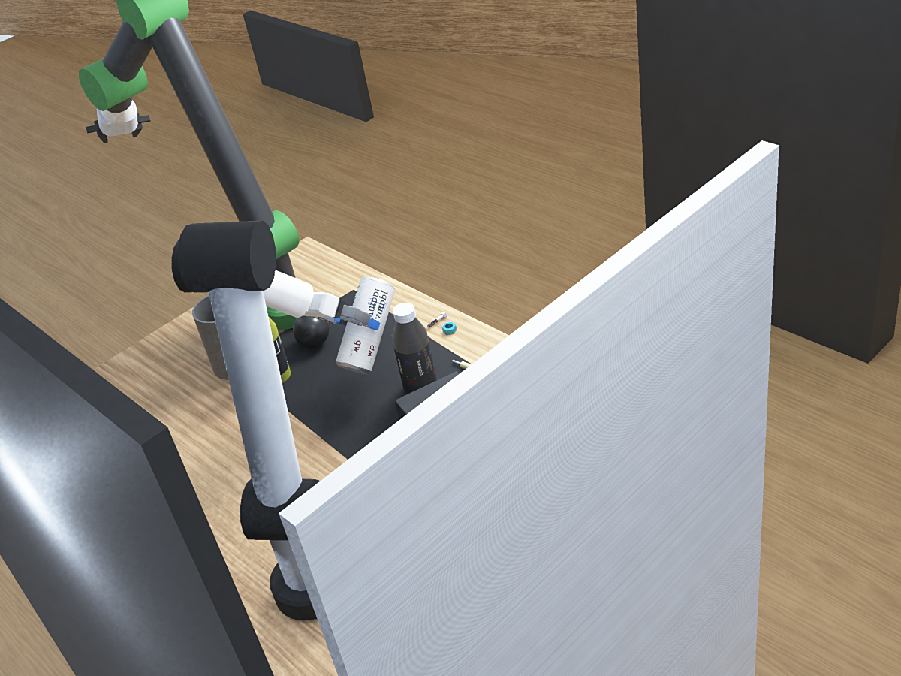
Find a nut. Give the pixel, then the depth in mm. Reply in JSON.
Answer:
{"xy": [449, 328], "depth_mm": 1667}

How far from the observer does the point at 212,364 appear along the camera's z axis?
5.456 ft

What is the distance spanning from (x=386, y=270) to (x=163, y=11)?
6.210ft

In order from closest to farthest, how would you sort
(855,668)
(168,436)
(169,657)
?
(168,436) < (169,657) < (855,668)

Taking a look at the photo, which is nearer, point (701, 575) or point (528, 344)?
point (528, 344)

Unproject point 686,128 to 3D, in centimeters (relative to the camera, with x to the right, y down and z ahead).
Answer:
(60.0, -53.3, 273.4)

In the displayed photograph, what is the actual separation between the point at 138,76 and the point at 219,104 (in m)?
0.131

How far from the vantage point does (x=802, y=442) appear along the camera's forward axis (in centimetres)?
254.7

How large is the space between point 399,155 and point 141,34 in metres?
2.444

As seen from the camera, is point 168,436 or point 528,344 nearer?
point 168,436

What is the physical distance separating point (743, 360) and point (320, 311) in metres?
0.560

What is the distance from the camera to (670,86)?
8.854 feet

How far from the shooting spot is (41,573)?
4.784 ft

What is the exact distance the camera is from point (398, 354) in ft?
4.982

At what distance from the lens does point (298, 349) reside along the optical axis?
5.572 feet

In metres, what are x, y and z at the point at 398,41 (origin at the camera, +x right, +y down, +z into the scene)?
(-0.226, -1.281, 4.651)

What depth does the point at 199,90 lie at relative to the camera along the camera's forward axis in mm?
1562

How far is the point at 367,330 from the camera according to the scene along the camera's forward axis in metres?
1.530

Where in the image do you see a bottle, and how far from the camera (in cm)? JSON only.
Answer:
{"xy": [412, 349], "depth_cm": 150.3}
